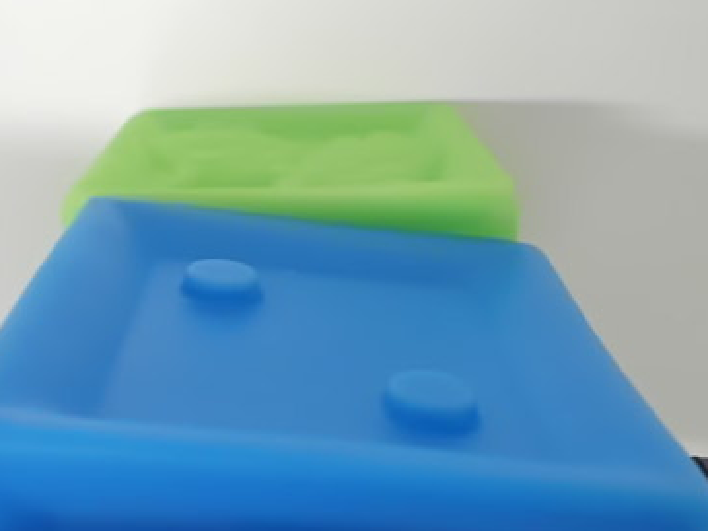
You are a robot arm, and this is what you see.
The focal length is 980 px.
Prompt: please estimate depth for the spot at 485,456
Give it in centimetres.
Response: 7.2 centimetres

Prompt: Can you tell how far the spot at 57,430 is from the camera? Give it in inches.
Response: 2.7 inches

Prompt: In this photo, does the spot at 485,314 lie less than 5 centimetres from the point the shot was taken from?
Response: no

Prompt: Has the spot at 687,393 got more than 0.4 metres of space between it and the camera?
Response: no

